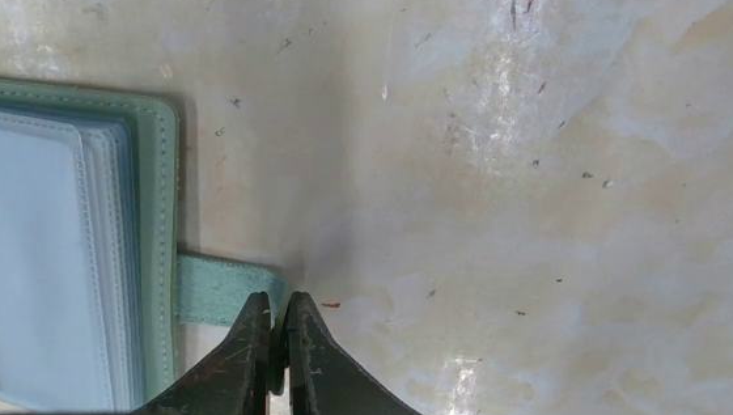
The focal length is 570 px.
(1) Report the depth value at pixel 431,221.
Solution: about 14.7 centimetres
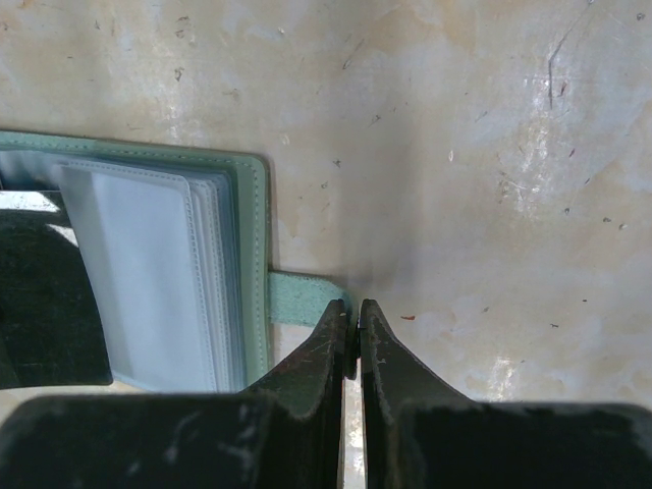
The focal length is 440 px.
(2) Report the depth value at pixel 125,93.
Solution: about 14.4 centimetres
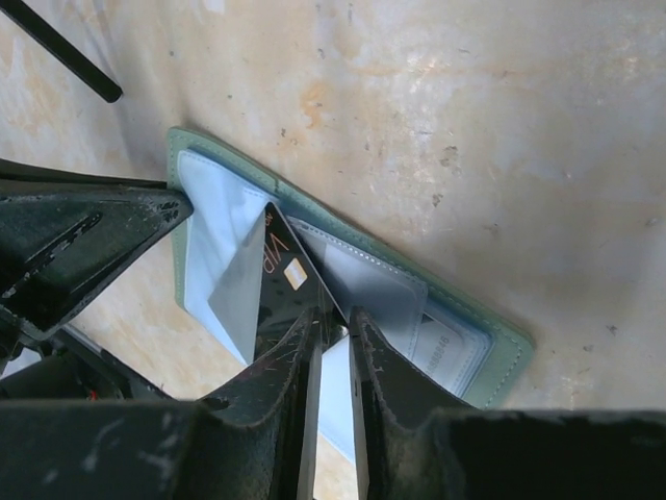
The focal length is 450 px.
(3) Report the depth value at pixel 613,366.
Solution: about 11.0 centimetres
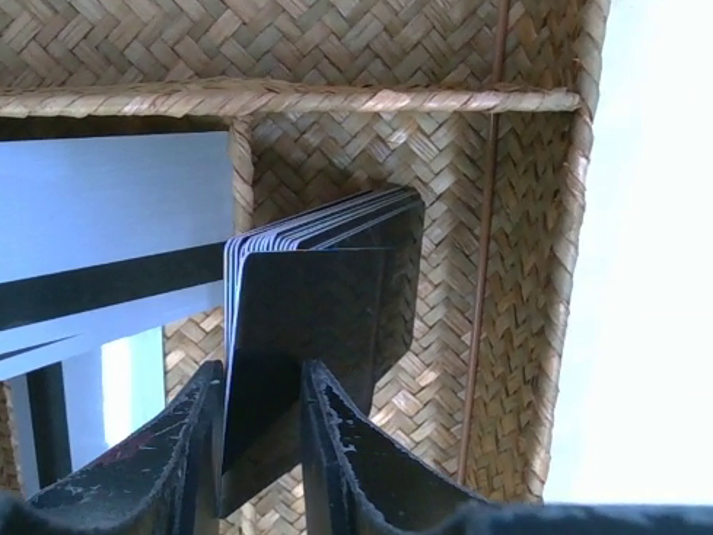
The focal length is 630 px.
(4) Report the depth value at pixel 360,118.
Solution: about 20.5 centimetres
